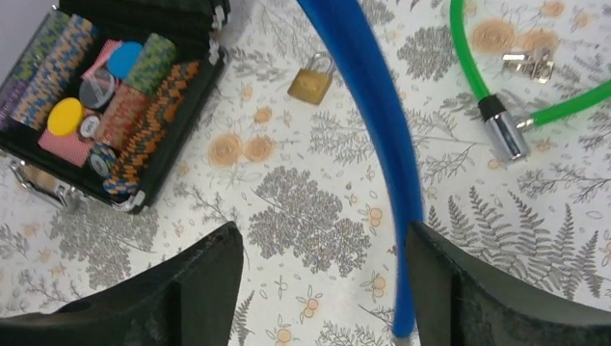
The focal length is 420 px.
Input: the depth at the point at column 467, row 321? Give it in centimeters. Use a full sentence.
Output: Relative to the camera, the point at column 467, row 321 sits at a depth of 8.1 cm.
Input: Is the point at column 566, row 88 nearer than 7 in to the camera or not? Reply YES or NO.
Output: NO
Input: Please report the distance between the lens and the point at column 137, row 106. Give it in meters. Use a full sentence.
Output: Looking through the camera, the point at column 137, row 106 is about 0.463 m away.
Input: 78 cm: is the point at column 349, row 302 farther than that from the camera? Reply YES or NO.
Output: NO
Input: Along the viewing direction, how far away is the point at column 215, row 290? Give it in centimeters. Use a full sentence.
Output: The distance from the camera to the point at column 215, row 290 is 11.3 cm.
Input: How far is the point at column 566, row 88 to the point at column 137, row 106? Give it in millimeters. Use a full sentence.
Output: The distance of the point at column 566, row 88 from the point at column 137, row 106 is about 423 mm.
